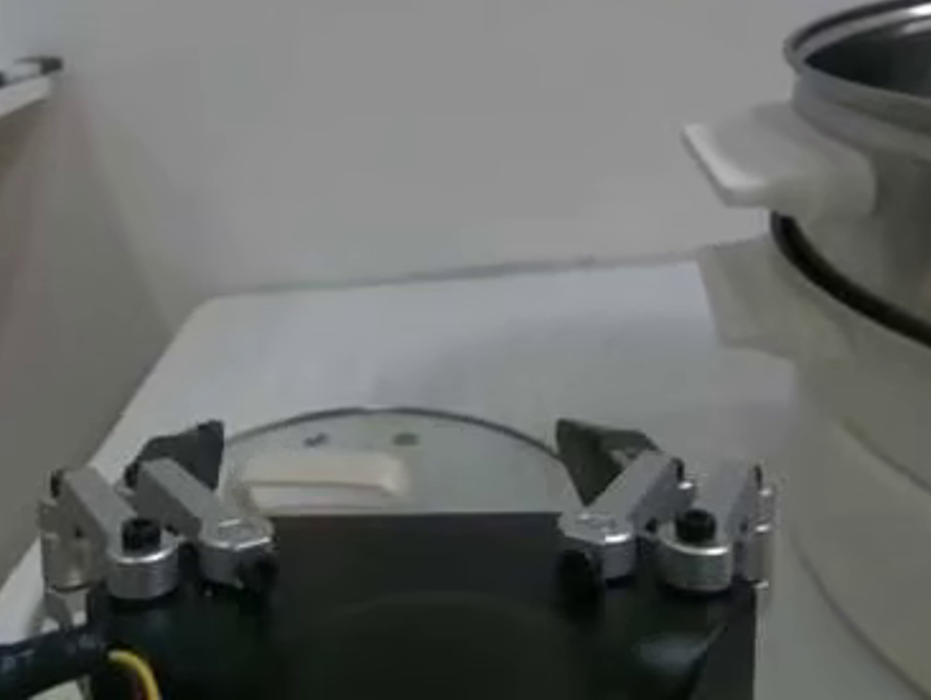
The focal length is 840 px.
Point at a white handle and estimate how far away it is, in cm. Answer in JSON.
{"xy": [779, 169], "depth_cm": 27.3}
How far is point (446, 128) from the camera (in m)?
0.66
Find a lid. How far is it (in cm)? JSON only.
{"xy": [321, 474], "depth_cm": 38.6}
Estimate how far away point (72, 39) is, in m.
0.69
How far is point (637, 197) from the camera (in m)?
0.66
